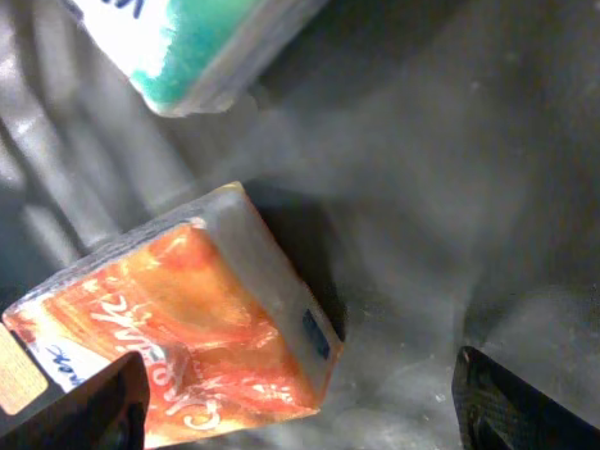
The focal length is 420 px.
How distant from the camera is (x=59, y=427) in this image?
0.066 m

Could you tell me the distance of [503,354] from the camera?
9.5 centimetres

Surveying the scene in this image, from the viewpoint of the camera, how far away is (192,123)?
10.1 centimetres

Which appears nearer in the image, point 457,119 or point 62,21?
point 457,119

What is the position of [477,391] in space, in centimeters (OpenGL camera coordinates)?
(3.4, -3.2, -7.9)

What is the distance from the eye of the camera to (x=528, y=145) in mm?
79

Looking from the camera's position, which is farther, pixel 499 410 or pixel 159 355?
pixel 159 355

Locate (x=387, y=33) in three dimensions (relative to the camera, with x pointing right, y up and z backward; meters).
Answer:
(0.017, 0.037, -0.080)

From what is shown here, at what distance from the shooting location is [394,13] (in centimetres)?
7.8

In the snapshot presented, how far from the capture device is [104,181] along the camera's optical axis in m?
0.117

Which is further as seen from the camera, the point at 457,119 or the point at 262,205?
the point at 262,205

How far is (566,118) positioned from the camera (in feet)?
0.246

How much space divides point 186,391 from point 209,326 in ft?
0.076

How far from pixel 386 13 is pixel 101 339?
9.6 centimetres

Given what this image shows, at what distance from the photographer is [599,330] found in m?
0.086

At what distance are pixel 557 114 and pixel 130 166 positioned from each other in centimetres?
10.0

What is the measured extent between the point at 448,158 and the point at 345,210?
25 millimetres

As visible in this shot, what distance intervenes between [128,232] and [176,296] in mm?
41

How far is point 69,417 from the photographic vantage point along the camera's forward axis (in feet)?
0.226

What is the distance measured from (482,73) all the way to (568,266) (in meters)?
0.043

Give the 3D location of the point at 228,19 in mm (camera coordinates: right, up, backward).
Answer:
(-10, 30, -60)
